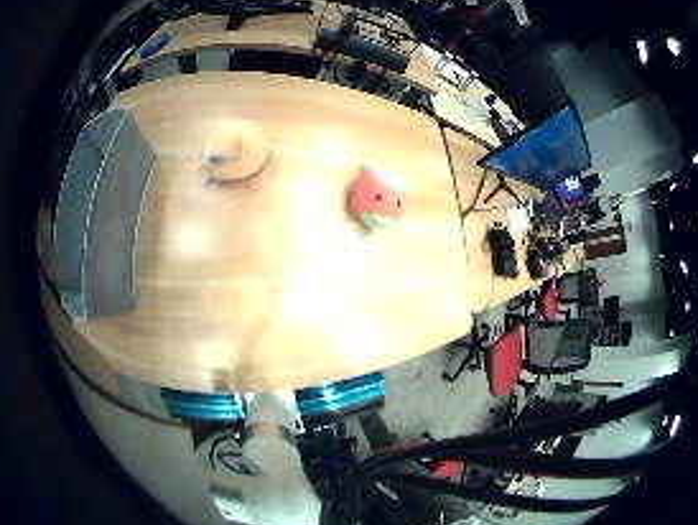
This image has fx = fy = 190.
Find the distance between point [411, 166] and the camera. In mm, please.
Close to 479 mm.
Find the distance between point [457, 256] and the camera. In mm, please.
Close to 512 mm.
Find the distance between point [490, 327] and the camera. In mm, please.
Close to 1556 mm.
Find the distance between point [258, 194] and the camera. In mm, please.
Close to 355 mm.
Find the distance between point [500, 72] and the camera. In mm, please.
Close to 799 mm.
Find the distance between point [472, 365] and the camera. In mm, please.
Close to 1472 mm.
